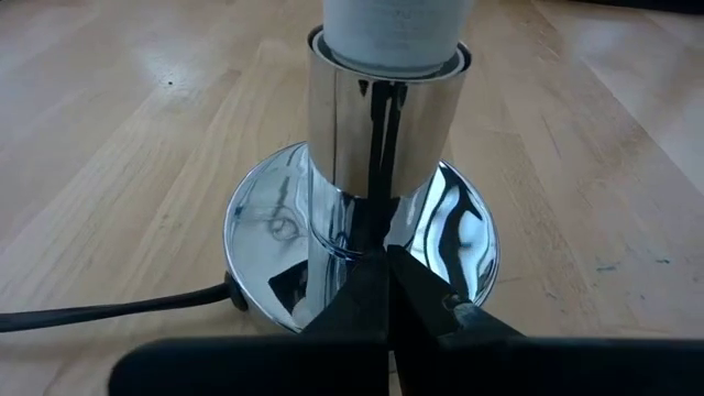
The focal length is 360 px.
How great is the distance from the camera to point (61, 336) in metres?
0.108

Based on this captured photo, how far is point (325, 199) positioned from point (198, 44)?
219mm

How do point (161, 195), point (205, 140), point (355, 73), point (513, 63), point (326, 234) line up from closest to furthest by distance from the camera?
point (355, 73) < point (326, 234) < point (161, 195) < point (205, 140) < point (513, 63)

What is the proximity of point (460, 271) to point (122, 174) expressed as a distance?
14.8 cm

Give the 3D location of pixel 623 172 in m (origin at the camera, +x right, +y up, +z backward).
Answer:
(0.142, 0.016, -0.187)

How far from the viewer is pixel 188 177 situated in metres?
0.160

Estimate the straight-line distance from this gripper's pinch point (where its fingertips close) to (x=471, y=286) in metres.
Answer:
0.028

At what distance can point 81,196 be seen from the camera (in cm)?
14.7

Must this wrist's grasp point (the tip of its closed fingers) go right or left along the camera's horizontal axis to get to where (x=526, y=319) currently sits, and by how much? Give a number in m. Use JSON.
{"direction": "right", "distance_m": 0.050}

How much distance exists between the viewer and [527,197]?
16.7 cm

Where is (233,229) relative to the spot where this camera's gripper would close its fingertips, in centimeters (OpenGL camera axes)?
(-5.0, 1.0, -0.7)

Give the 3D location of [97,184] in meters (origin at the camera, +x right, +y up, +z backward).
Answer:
(-0.111, 0.007, -0.152)

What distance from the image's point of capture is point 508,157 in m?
0.187

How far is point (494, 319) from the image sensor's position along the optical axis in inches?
2.56

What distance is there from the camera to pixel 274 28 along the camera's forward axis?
11.06 inches

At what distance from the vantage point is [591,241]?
0.151 m

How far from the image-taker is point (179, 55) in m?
0.240

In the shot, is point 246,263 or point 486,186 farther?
point 486,186

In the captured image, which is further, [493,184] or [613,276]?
[493,184]

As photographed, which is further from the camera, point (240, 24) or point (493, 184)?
point (240, 24)

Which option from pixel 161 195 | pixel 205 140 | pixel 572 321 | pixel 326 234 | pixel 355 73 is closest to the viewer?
pixel 355 73

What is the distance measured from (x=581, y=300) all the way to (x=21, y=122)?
26.5 cm

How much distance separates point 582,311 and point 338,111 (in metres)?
0.116

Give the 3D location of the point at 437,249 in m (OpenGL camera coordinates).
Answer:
(0.027, -0.015, -0.116)

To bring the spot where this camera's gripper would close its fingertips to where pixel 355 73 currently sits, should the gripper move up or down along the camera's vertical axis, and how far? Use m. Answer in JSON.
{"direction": "up", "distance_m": 0.044}

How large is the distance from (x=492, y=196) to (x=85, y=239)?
17.0cm

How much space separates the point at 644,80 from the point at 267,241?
31.0cm
